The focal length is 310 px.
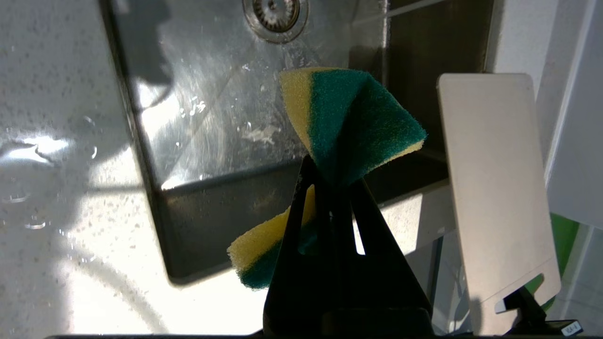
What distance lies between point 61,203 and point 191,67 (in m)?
0.28

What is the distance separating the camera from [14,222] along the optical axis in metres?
0.22

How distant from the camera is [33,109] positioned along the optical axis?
212 mm

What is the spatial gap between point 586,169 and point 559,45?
0.23 metres

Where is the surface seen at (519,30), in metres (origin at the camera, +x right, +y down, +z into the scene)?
(0.353, -0.231, 0.483)

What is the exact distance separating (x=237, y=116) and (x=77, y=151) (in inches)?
11.45

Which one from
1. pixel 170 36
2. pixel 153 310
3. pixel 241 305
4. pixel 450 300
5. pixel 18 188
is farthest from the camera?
pixel 450 300

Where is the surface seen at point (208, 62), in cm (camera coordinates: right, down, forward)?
(-13.8, -16.8, 45.8)

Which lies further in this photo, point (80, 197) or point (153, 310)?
point (153, 310)

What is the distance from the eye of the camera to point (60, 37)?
0.21 meters

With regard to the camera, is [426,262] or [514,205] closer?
[514,205]

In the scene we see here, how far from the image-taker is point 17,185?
0.718 ft

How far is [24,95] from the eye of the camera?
208 mm

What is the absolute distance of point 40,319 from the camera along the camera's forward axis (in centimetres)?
24.4

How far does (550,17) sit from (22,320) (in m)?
0.83

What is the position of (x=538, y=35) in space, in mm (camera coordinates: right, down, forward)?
(409, -238, 514)

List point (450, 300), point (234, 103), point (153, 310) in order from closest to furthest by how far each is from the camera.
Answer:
point (153, 310)
point (234, 103)
point (450, 300)

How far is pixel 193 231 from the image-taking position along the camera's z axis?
38.8 cm

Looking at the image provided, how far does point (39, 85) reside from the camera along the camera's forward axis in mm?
211

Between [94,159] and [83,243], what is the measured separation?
70 millimetres

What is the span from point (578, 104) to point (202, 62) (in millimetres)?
639

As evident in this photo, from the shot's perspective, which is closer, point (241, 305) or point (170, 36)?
point (241, 305)

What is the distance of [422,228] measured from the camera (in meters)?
0.48
